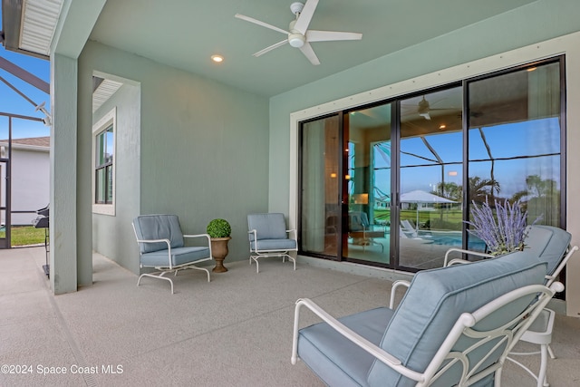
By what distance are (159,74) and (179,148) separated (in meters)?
1.11

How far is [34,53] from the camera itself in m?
3.64

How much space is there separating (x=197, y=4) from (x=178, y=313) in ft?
10.3

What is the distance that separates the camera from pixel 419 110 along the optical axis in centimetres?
401

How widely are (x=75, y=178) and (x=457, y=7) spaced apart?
4.70 m

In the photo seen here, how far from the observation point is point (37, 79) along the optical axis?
482cm

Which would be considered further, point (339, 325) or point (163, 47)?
point (163, 47)

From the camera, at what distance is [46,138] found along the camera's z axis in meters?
7.12

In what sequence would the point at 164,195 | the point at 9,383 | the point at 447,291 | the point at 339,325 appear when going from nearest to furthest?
the point at 447,291, the point at 339,325, the point at 9,383, the point at 164,195

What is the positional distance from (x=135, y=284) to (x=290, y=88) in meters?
4.05

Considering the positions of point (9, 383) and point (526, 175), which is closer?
point (9, 383)

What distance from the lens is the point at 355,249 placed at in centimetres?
465

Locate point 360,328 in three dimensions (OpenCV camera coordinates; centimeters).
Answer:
(37, 72, 152)

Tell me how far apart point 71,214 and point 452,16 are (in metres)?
4.93

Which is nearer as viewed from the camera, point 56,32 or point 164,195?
point 56,32

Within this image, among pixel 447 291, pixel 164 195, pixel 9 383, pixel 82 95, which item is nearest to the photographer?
pixel 447 291

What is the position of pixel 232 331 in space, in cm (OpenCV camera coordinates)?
(-48, 116, 241)

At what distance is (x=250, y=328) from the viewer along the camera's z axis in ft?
8.09

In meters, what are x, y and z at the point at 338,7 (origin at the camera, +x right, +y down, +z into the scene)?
(0.52, -1.99, 3.07)

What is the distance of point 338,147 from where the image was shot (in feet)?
15.8

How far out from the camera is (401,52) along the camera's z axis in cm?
396

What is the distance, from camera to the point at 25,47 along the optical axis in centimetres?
352

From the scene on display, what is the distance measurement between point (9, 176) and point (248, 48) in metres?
5.82
